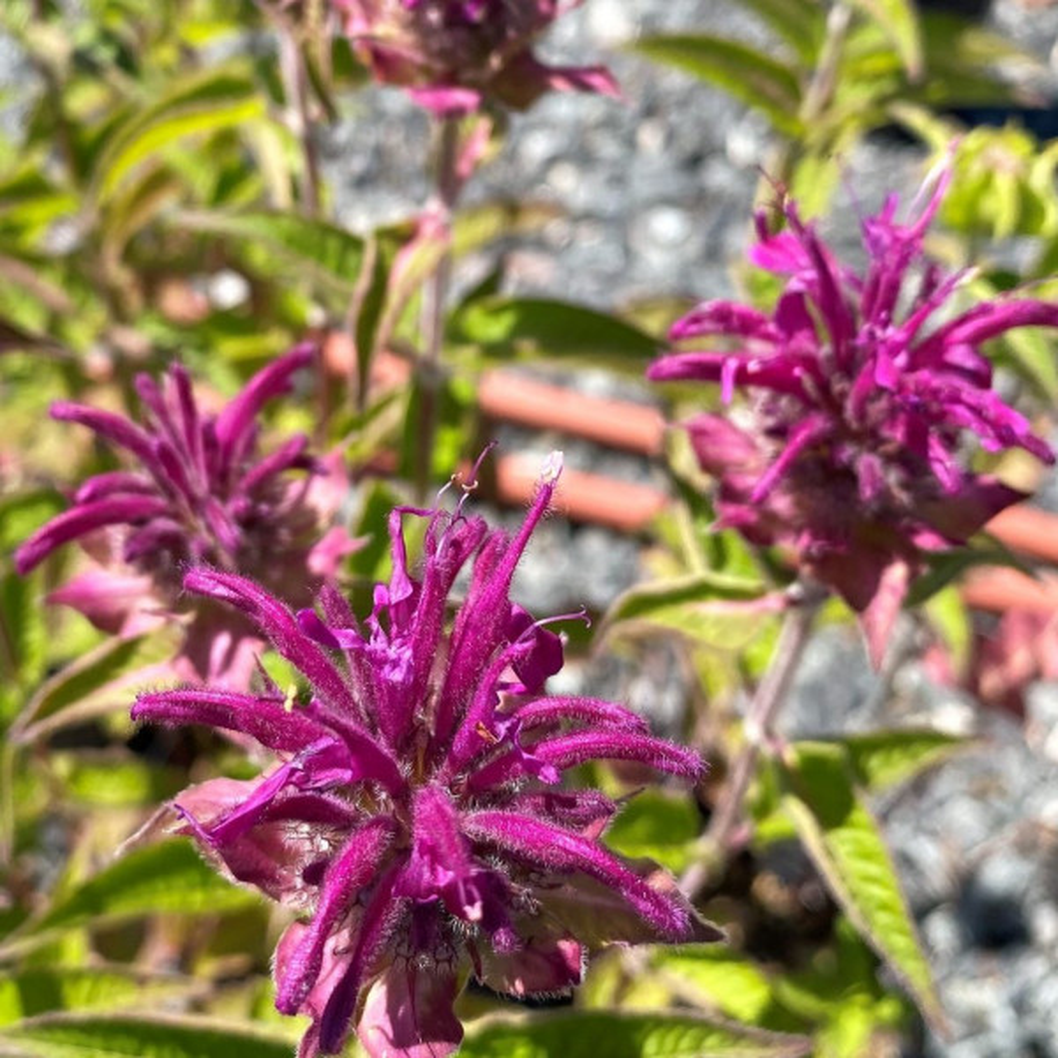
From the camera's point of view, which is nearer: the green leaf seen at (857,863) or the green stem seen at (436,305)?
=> the green leaf
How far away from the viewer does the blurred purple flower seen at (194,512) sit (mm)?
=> 278 mm
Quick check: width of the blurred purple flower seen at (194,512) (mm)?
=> 44 mm
